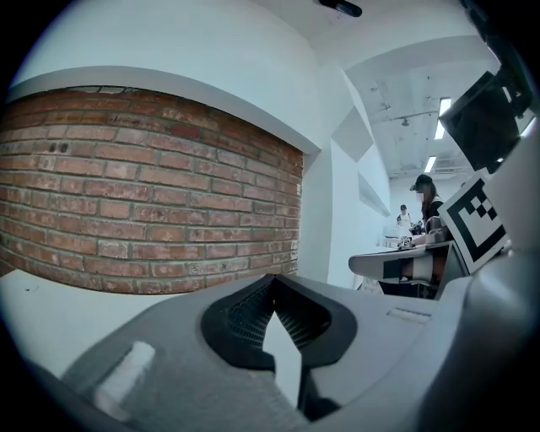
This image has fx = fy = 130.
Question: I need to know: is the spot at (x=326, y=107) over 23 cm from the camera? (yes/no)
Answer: Yes.

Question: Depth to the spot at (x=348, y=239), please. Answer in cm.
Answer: 65.0 cm.

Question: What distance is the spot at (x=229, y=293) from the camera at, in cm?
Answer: 7.4 cm.

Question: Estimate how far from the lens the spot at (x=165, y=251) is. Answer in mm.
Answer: 317 mm.

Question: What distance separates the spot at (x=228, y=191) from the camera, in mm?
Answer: 444 mm.

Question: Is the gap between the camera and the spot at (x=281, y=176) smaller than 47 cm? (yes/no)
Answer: No.

